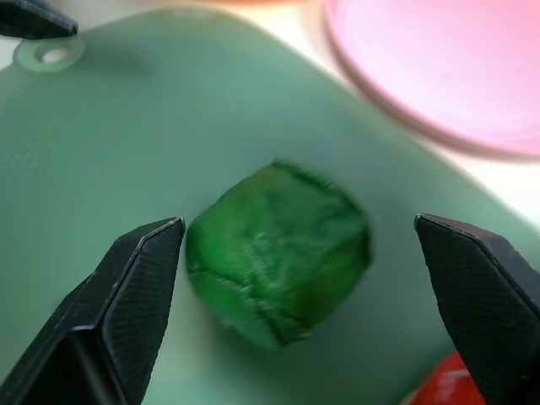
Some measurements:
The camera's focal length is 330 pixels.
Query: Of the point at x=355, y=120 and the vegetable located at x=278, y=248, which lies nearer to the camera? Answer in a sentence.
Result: Comparing the point at x=355, y=120 with the vegetable located at x=278, y=248, the nearer to the camera is the vegetable located at x=278, y=248.
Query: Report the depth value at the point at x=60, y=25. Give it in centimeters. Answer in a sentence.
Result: The point at x=60, y=25 appears at a camera distance of 12.5 centimeters.
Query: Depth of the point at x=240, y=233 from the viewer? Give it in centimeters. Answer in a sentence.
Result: The point at x=240, y=233 sits 9.3 centimeters from the camera.
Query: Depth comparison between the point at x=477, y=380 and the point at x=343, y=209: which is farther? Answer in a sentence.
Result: Of the point at x=477, y=380 and the point at x=343, y=209, the one sitting further away is the point at x=343, y=209.
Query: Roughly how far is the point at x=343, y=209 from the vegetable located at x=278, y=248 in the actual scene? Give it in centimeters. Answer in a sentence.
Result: The 3D distance between the point at x=343, y=209 and the vegetable located at x=278, y=248 comes to 2.6 centimeters.
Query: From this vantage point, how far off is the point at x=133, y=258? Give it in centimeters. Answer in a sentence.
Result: The camera's distance to the point at x=133, y=258 comes out to 6.9 centimeters.
